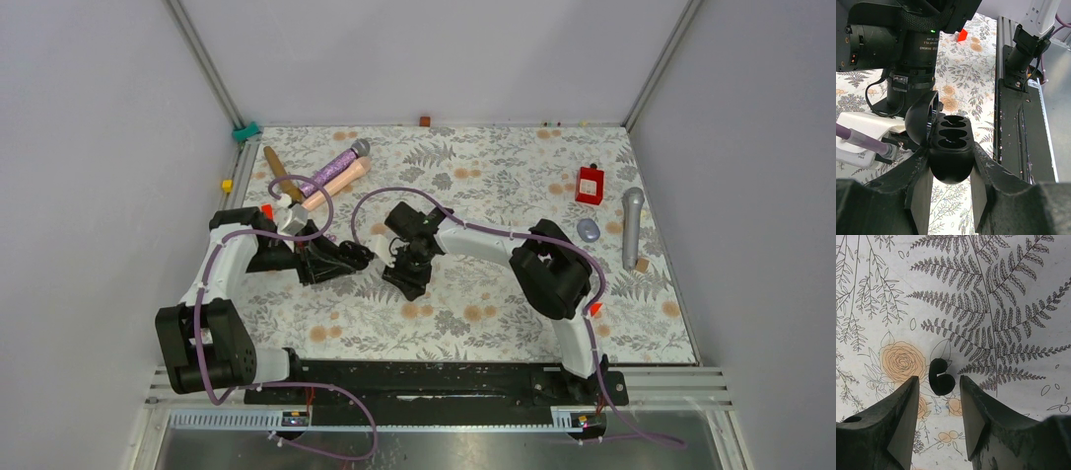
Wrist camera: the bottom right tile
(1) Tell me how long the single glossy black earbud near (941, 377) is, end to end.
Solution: Best guess, 0.028 metres.
